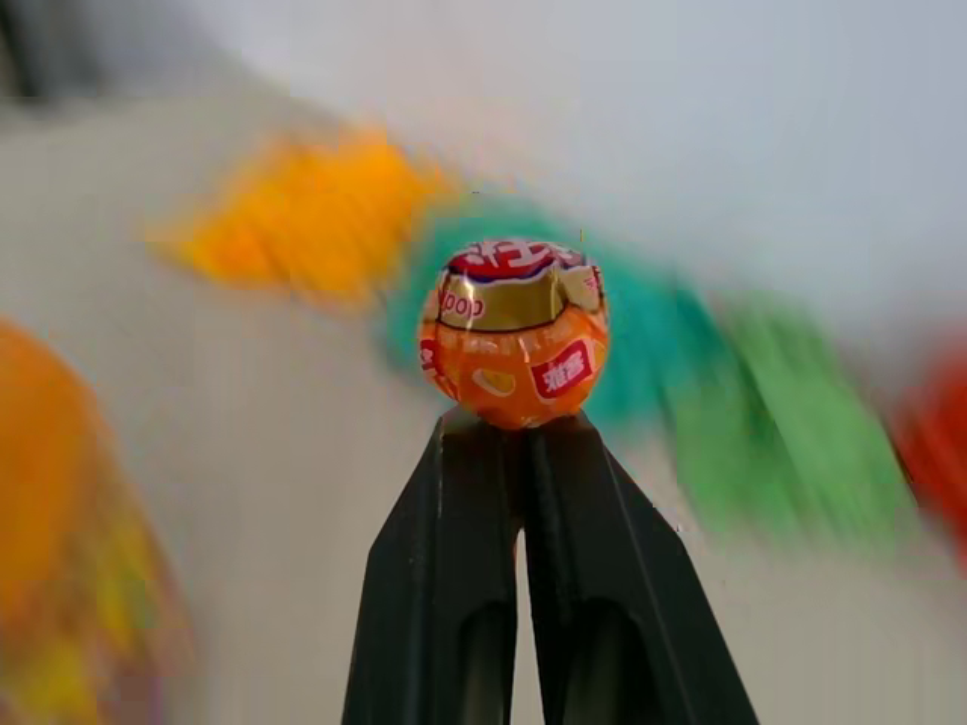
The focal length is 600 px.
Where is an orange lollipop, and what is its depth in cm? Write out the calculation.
Location: (514, 334)
Edges: (430, 297), (603, 364)
Apparent size = √((603 - 430)² + (364 - 297)²) = 186 px
Physical size ≈ 2.4 cm
Distance = focal length · physical size / apparent size = 600 · 2.4 / 186 = 7.7 cm
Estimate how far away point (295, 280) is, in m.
0.478
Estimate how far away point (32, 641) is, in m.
0.153
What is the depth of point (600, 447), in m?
0.076
